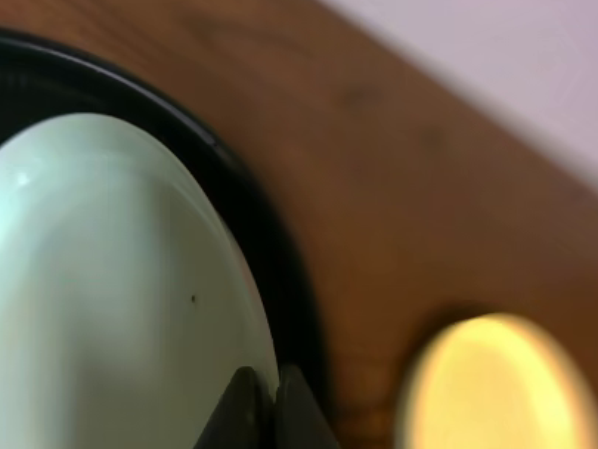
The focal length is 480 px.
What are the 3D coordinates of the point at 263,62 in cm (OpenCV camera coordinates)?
(-2.7, -11.8, 35.2)

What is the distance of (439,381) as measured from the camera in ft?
1.05

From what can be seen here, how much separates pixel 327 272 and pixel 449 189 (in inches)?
5.85

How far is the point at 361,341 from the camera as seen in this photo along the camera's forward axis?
31.4 cm

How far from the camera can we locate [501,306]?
0.39m

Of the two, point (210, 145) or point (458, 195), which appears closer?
point (210, 145)

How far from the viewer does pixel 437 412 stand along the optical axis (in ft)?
1.03

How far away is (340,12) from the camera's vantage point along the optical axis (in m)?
0.41

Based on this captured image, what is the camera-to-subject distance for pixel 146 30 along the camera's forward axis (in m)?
0.31

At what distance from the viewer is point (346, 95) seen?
0.38 metres

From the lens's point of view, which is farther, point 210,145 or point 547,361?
point 547,361

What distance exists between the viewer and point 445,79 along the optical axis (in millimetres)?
453

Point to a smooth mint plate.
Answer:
(74, 309)

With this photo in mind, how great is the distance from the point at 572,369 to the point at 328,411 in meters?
0.24

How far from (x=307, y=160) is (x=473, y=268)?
0.524 feet

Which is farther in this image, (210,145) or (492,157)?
(492,157)

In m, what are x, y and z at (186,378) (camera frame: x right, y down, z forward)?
(-0.024, 0.032, 0.098)

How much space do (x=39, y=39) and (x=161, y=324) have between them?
0.23 metres
